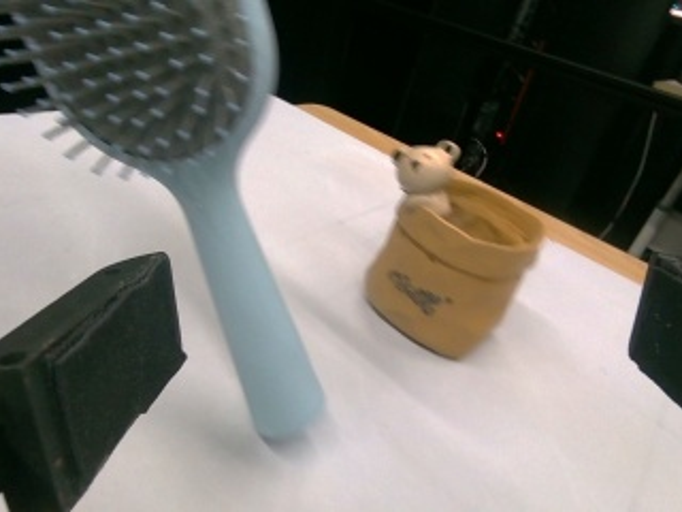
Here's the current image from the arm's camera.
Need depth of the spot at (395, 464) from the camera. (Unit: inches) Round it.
About 8 in.
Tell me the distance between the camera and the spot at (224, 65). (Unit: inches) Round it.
Maybe 5 in.
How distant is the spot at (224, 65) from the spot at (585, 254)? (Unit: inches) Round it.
Best guess: 15 in.
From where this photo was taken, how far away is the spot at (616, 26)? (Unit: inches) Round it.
The spot at (616, 26) sits about 52 in away.
